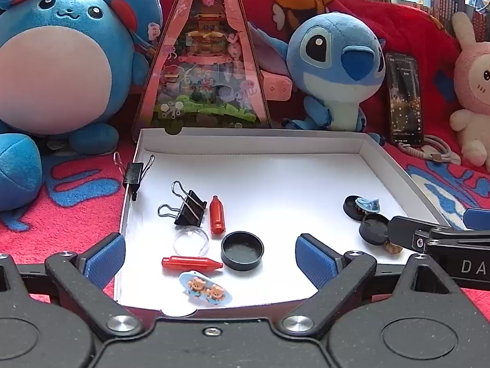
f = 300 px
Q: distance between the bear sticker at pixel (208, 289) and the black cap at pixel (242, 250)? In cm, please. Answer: Around 5.1 centimeters.
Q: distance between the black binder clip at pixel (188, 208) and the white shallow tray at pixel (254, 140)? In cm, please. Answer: Around 14.6 centimeters.
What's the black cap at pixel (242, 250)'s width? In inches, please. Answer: Around 1.3 inches.
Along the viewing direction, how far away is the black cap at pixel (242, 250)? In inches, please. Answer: Around 9.2 inches.
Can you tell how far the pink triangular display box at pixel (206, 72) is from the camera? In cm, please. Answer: Around 35.0 centimeters.
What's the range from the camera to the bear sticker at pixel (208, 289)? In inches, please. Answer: Around 7.6 inches.
